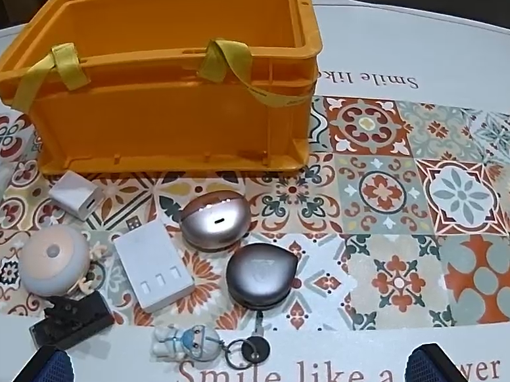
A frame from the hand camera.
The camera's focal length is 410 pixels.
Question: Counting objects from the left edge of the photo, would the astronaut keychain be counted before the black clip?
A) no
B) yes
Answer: A

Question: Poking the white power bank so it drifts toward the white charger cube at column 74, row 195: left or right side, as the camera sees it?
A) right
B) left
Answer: A

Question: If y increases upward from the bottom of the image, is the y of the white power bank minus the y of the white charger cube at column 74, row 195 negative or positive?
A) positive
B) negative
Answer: B

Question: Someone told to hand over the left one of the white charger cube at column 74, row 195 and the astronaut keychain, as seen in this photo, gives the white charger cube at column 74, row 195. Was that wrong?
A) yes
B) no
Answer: B

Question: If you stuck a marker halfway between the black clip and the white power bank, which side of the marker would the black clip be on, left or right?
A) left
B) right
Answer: A

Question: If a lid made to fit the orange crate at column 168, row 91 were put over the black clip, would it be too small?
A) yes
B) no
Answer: B

